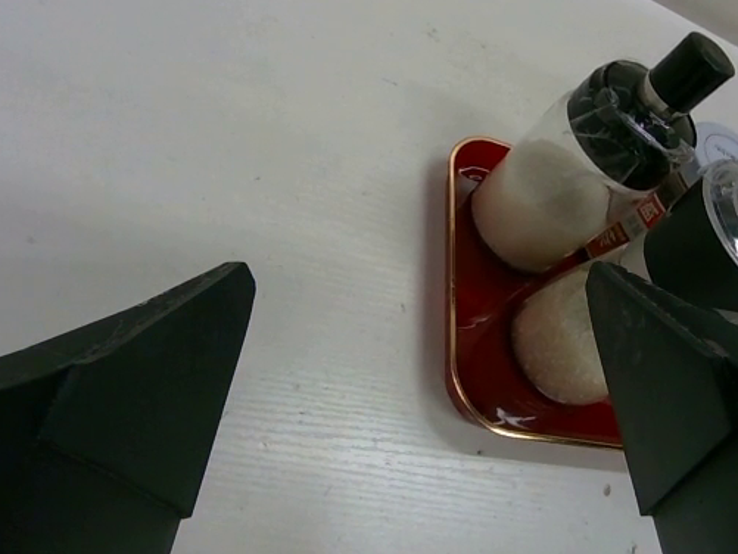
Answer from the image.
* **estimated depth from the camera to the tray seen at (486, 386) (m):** 0.27
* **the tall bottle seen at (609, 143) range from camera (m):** 0.24
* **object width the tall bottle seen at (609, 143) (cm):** 6
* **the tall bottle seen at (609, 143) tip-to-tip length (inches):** 6
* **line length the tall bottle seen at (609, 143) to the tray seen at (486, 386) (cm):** 13
